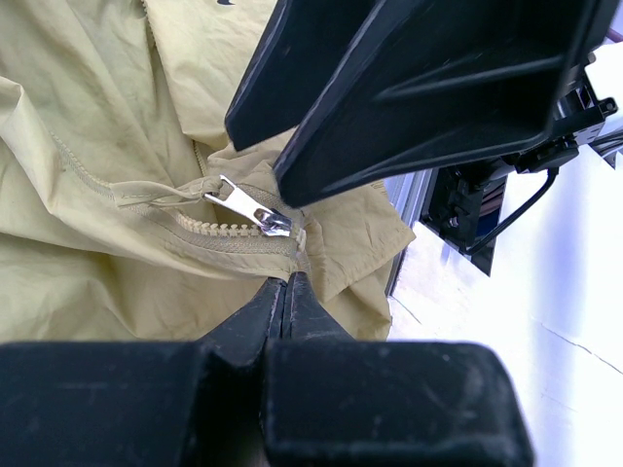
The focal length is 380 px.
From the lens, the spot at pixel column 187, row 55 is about 286 millimeters away.
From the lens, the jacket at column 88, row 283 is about 210 millimeters away.
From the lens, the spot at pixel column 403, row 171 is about 112 millimeters away.
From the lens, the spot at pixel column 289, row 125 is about 139 millimeters away.
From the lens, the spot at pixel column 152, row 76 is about 285 millimeters away.
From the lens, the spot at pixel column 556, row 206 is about 538 millimeters away.
